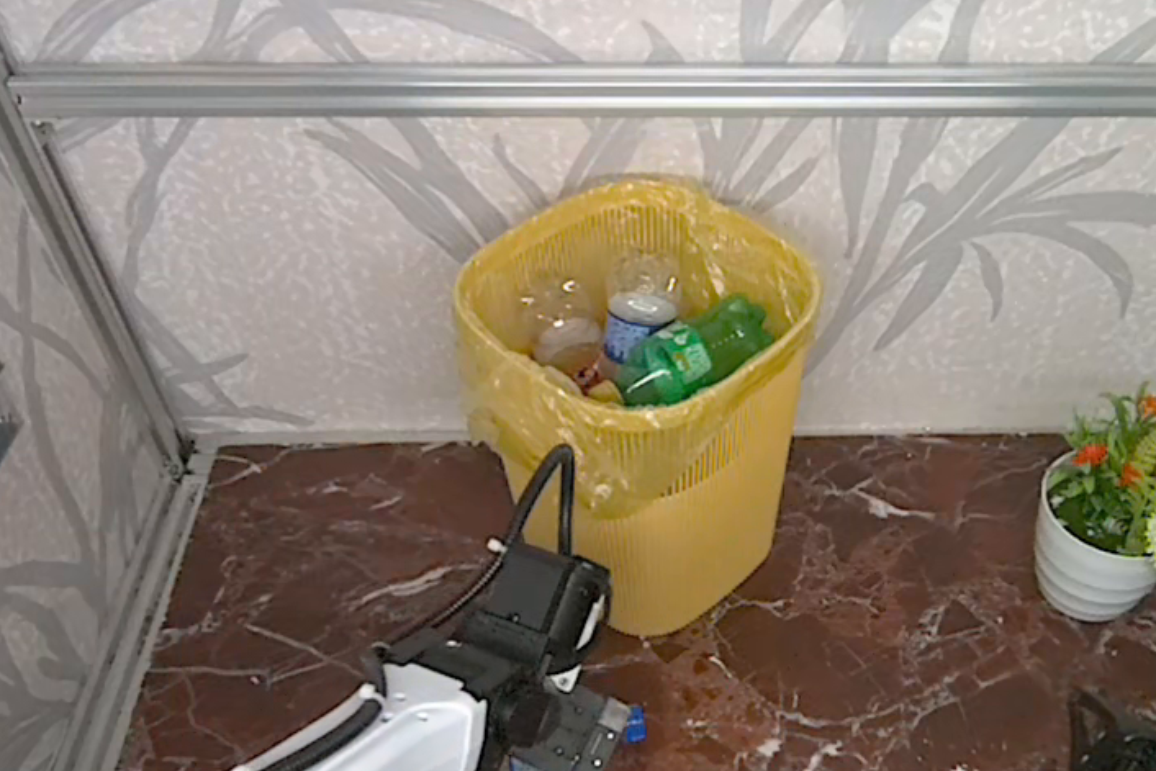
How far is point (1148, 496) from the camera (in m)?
0.974
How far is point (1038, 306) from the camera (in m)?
1.155
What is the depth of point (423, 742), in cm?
60.2
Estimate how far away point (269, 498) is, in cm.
118.9
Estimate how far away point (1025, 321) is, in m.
1.171
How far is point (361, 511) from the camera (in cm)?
118.4
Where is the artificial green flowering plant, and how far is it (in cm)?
(1124, 488), 99.1 cm
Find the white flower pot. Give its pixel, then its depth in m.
(1092, 581), 1.029 m
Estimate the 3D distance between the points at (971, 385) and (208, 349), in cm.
76.1
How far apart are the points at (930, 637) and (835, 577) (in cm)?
10.6
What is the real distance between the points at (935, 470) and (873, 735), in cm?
32.2
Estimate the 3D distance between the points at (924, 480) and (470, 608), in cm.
60.2
